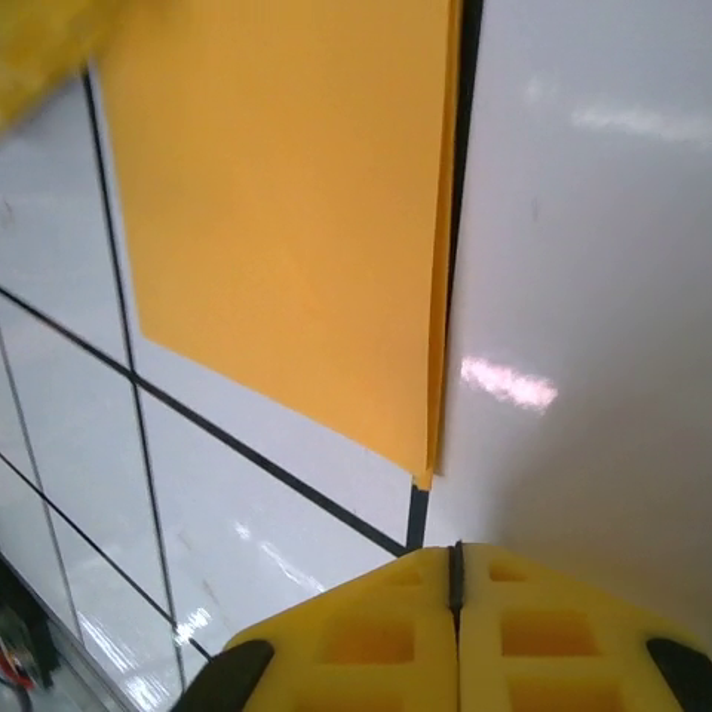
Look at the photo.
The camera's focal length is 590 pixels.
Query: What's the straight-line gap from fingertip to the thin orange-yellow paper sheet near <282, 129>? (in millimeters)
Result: 79 mm.
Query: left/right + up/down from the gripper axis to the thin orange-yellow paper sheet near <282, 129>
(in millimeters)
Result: 29 mm to the left, 64 mm up.
